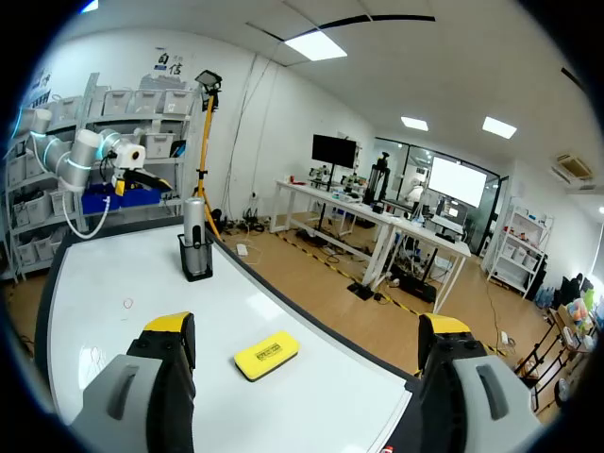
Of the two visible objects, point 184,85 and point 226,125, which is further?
point 226,125

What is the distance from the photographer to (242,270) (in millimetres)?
516

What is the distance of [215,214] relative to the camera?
2097mm

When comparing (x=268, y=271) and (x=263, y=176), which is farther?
(x=263, y=176)

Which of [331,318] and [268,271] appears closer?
[331,318]

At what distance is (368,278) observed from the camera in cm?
190.2

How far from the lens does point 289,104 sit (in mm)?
2837

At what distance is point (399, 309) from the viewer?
5.449 feet

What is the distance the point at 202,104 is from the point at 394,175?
17.151 ft

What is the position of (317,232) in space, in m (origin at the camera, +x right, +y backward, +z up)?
(0.146, -2.682, -0.023)

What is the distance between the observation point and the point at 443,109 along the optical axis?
98.88 inches

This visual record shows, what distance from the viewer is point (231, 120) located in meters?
2.263

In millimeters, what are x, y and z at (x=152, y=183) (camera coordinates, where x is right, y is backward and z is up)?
(-406, -397, 125)

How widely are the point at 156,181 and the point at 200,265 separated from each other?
258 millimetres

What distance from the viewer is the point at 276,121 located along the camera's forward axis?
2.811 metres

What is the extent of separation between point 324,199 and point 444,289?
194.5 centimetres

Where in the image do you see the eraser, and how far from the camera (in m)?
(266, 354), 0.267 m

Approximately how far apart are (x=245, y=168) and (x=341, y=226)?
77.90 inches
